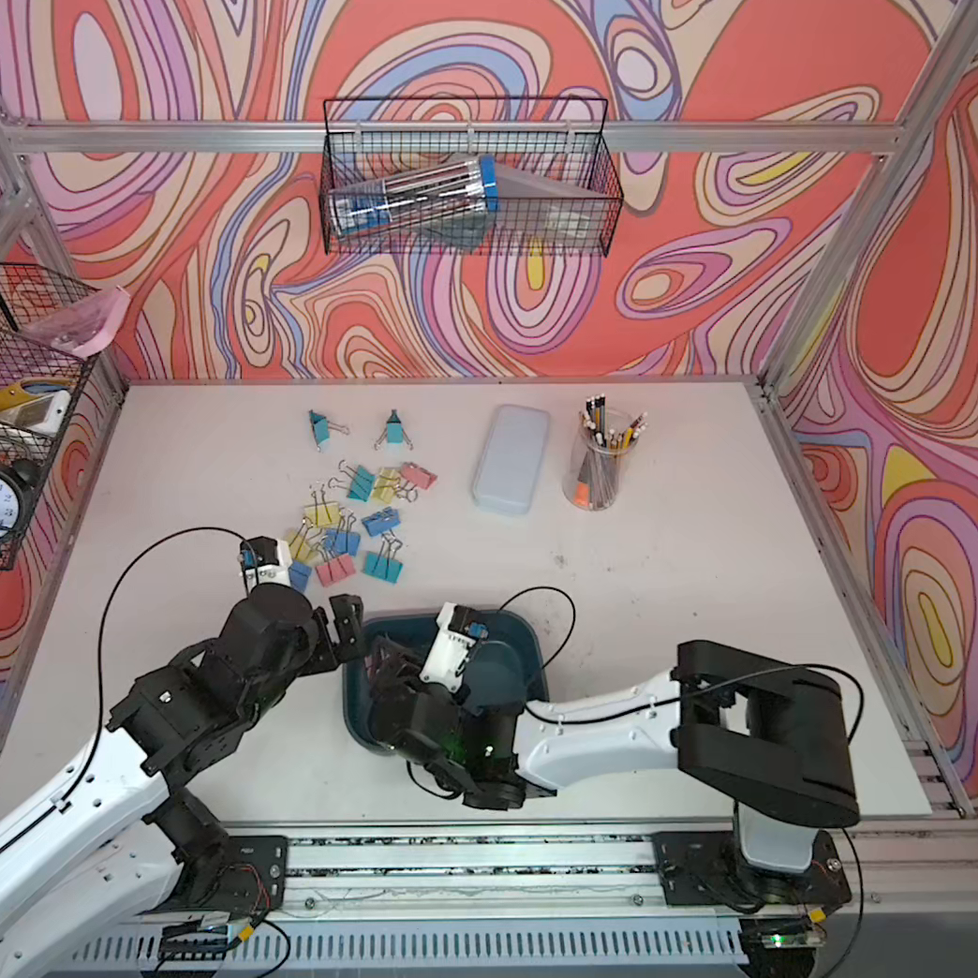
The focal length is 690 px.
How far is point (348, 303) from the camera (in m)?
1.144
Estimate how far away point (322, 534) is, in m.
1.018
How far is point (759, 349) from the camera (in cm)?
123.4
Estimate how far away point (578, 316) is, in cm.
117.2
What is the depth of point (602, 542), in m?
1.032
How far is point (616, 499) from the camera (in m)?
1.055
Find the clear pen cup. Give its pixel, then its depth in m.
(603, 440), 0.933 m
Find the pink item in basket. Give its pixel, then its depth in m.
(83, 327), 0.786 m
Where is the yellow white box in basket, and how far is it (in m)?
(42, 407), 0.752 m
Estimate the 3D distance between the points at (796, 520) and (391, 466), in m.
0.630
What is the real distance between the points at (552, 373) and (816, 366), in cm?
43.2
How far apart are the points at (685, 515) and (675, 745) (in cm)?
63.1
